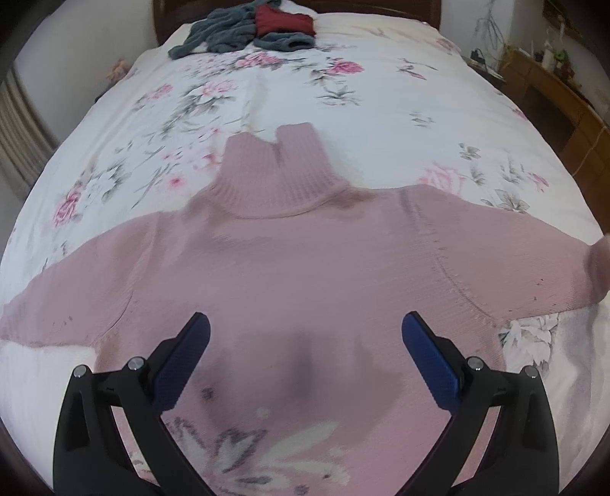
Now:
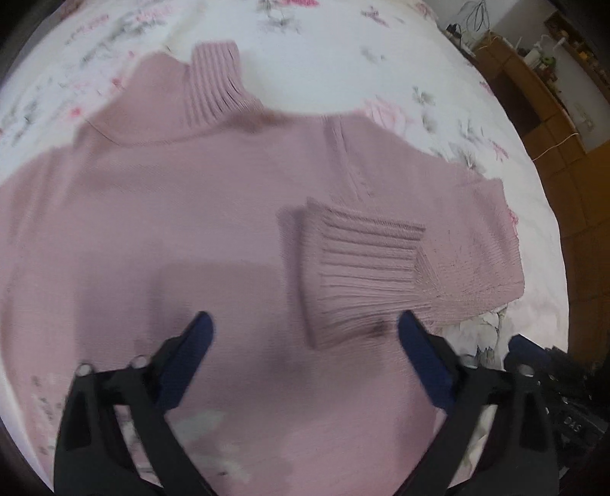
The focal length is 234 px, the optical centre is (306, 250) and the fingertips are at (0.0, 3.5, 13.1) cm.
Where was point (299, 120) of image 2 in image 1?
[380, 194]
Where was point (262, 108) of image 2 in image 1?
[351, 188]
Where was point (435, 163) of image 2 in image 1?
[489, 214]
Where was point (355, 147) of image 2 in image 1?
[425, 213]
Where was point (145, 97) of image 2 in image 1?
[248, 176]
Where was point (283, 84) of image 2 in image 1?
[360, 162]
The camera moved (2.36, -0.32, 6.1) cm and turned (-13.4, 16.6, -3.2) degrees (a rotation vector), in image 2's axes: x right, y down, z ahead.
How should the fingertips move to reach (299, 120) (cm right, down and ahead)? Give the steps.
In image 1: (380, 194)
Lens distortion: too large to triangulate
Depth ≈ 19.4 cm
Right of the camera ≈ -0.7 cm
Down from the camera ≈ -12.1 cm
From the fingertips = (right, down, depth) − fingertips = (-0.7, -12.1, 19.4) − (0.0, 3.5, 13.1) = (-0.7, -15.6, 6.3) cm
Would closing now pinch that exact spot? no
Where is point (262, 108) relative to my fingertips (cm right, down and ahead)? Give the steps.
In image 1: (351, 188)
Lens distortion: too large to triangulate
Depth ≈ 17.2 cm
Right of the camera ≈ -3.8 cm
Down from the camera ≈ -12.3 cm
From the fingertips = (right, down, depth) − fingertips = (-3.8, -12.3, 17.2) − (0.0, 3.5, 13.1) = (-3.8, -15.8, 4.1) cm
Would closing now pinch that exact spot? no
